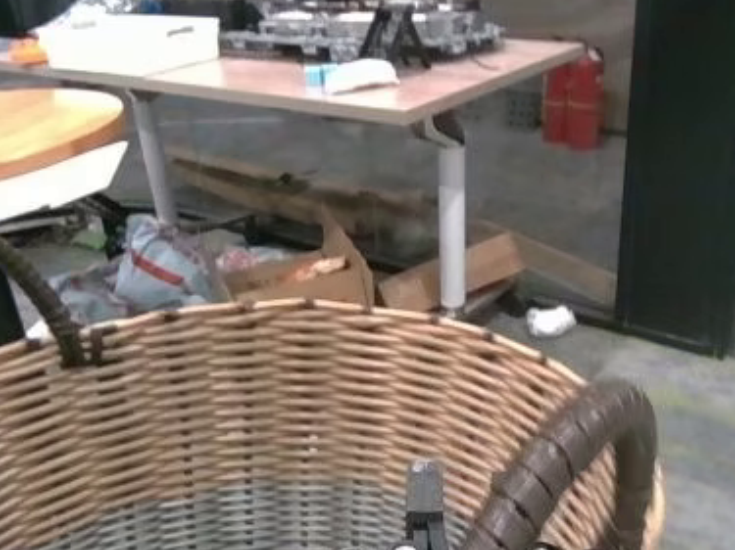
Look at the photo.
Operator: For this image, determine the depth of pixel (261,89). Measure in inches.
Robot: 56 inches
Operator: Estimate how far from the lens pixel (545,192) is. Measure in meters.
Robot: 2.03 meters
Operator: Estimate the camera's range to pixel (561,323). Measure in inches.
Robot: 78 inches
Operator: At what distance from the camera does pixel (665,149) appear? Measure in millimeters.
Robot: 1724 millimeters
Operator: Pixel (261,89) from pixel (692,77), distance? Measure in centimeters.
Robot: 92 centimeters
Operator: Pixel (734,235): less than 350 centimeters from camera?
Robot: yes
